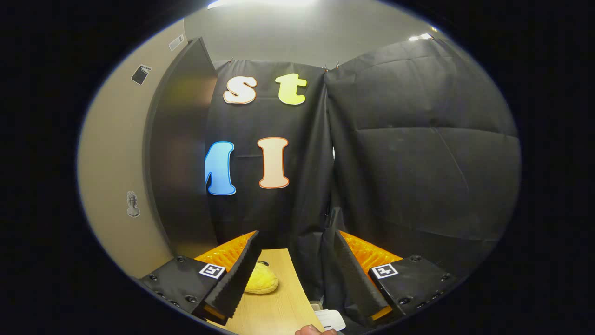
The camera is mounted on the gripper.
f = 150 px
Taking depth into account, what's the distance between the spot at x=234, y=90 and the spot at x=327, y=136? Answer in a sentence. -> The segment joining the spot at x=234, y=90 and the spot at x=327, y=136 has a length of 606 mm.
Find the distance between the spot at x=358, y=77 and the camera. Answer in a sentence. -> Along the camera's viewing axis, the spot at x=358, y=77 is 524 mm out.
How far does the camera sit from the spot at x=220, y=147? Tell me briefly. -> The depth at the spot at x=220, y=147 is 663 mm.
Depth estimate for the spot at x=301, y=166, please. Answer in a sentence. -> The camera's distance to the spot at x=301, y=166 comes out to 819 mm.
